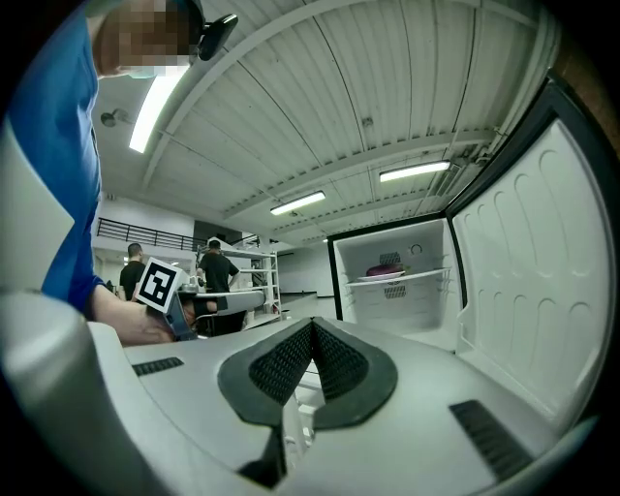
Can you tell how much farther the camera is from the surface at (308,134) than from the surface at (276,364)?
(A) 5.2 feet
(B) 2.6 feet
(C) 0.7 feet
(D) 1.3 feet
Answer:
(A) 5.2 feet
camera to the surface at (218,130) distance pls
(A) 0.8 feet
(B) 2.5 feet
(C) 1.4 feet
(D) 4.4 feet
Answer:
(D) 4.4 feet
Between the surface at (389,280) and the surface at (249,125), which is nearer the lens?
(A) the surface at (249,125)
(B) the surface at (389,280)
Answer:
(B) the surface at (389,280)
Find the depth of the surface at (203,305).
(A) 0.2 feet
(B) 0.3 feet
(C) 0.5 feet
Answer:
(C) 0.5 feet
